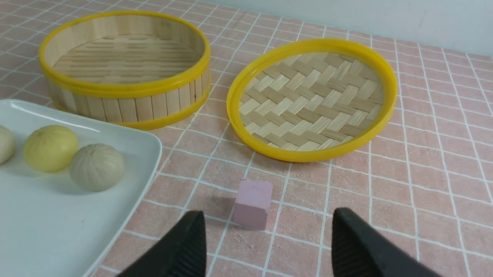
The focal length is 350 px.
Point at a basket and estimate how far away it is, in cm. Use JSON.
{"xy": [125, 58], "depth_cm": 53.0}
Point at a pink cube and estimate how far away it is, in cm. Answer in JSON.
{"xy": [254, 195], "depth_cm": 34.5}
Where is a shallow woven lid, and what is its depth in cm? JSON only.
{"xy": [312, 99], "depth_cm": 49.2}
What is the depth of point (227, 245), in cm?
34.1
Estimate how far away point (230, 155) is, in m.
0.43
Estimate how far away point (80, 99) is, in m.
0.42
